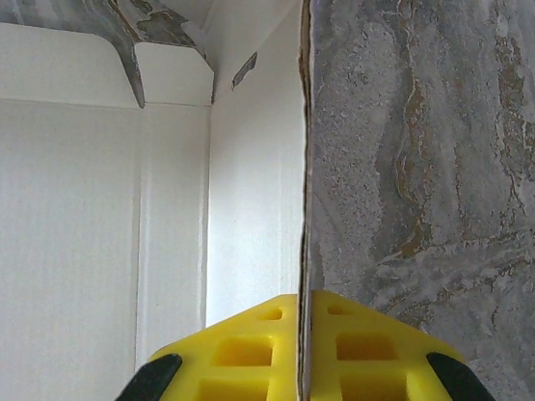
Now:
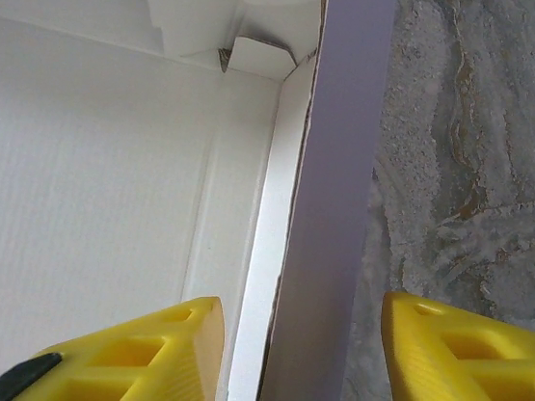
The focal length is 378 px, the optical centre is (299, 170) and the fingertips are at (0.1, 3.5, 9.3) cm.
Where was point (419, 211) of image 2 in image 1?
[358, 249]
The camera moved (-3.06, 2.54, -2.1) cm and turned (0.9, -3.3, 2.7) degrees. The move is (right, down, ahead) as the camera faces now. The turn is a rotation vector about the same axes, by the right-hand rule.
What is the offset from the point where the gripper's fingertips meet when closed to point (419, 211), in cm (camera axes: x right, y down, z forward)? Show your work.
In image 1: (358, 249)
Lens distortion: small
Corrected for the turn = (358, 249) rotated by (-0.9, 3.3, -2.7) degrees = (385, 253)
Parallax in y = 253 - 211 = 42 px
Pixels from centre = 253 - 170 = 83 px
Depth = (focal length * move down - pixels from centre * move ahead) / parallax = (378 * 2.54 - 83 * (-2.1)) / 42 = (960.12 - (-174.3)) / 42 = 1134.42 / 42 = 27.0 cm
Right of the camera = (x - centre x) * depth / focal length = (419 - 299) * 27.0 / 378 = 8.6 cm
Down from the camera = (y - centre y) * depth / focal length = (211 - 170) * 27.0 / 378 = 2.9 cm
Offset = (right, down, depth) - fingertips = (8.6, 2.9, 27.0) - (0.1, 3.5, 9.3) = (8.5, -0.6, 17.7) cm
Would the fingertips close on that exact spot? no
